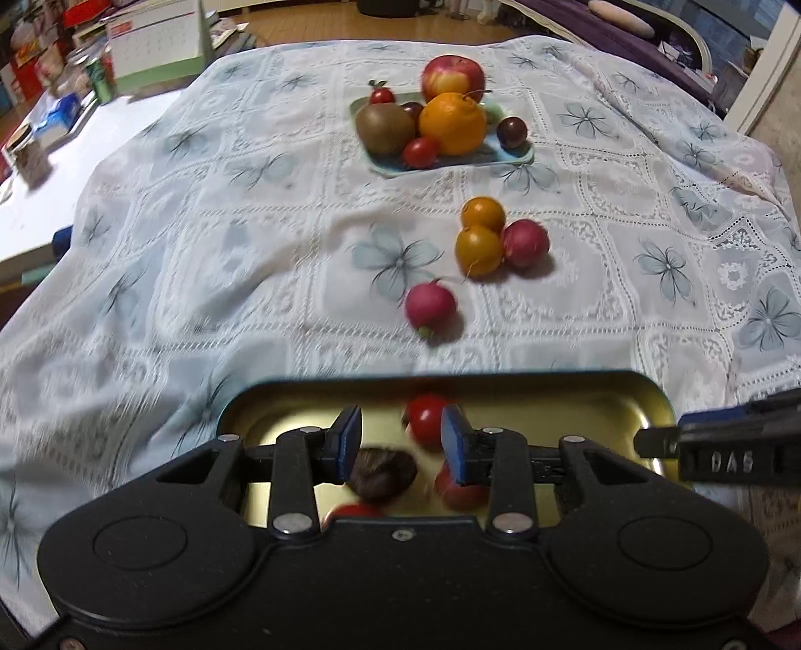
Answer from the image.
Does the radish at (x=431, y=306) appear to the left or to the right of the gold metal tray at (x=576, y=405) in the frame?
left
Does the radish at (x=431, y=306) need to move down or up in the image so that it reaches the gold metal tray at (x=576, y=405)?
down
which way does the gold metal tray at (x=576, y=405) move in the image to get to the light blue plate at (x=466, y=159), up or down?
up
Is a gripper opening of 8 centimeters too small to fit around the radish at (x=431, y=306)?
nope
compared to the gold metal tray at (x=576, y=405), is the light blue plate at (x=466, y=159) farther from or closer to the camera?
farther
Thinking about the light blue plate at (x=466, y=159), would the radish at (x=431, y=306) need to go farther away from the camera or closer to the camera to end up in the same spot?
farther
